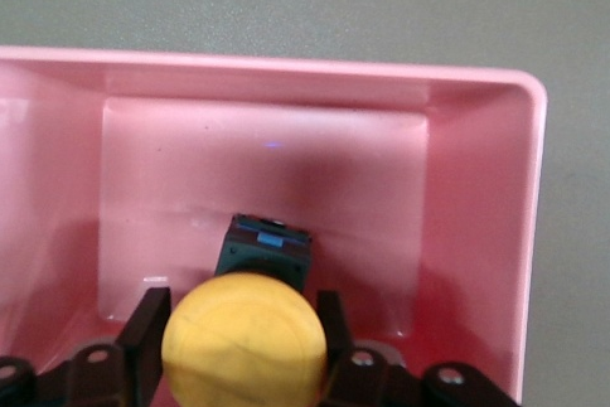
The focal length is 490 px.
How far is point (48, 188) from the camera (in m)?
0.151
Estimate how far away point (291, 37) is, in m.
0.188
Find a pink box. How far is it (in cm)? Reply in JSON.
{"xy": [35, 164], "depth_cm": 14.4}
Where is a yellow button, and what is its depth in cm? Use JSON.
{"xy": [245, 353], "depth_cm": 11.3}
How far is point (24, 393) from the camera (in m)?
0.105
